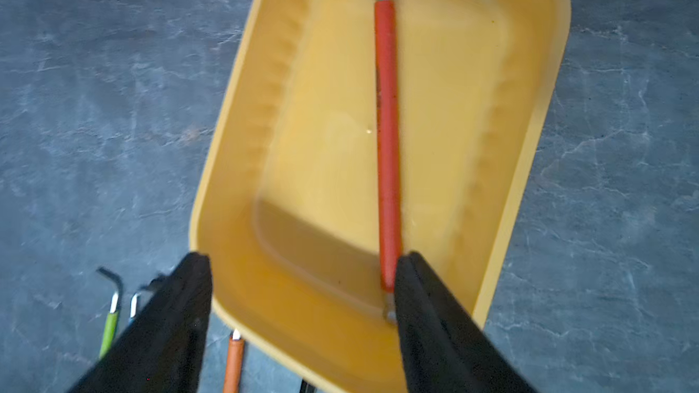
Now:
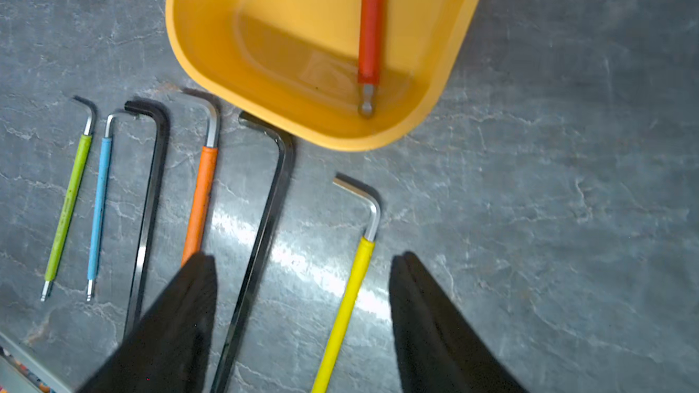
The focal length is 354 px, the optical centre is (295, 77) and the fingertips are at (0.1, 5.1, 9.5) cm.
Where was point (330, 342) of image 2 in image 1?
out of view
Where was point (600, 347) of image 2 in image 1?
out of view
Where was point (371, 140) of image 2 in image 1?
out of view
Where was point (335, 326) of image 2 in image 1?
out of view
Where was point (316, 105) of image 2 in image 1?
[339, 309]
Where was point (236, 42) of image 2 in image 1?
[255, 234]
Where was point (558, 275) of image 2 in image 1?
out of view
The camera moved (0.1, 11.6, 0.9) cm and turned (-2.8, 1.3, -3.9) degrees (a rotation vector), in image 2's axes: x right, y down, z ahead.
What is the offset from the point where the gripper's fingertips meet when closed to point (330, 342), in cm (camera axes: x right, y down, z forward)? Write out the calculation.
Same point in image 1: out of view, so can't triangulate
Depth ~ 23.0 cm
Right of the camera ~ 2.2 cm
Down from the camera ~ 16.1 cm
From the fingertips = (right, down, depth) - fingertips = (2.2, 16.1, 23.0) - (0.1, 5.1, 9.5) = (2.1, 11.0, 13.5) cm
Would closing now pinch that exact spot? no
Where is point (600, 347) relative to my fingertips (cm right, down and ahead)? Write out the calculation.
Same point in image 1: out of view, so can't triangulate
Depth ~ 19.4 cm
Right of the camera ~ 16.8 cm
Down from the camera ~ 13.9 cm
From the fingertips = (right, down, depth) - fingertips = (16.8, 13.9, 19.4) - (0.1, 5.1, 9.5) = (16.7, 8.8, 9.9) cm
Would closing now pinch that exact spot? no
